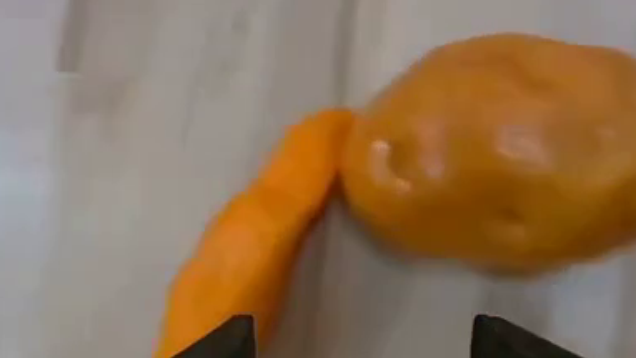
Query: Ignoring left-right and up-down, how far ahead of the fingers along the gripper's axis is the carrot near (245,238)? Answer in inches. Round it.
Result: 2
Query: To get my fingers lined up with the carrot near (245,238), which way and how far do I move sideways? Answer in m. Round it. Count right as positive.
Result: -0.03
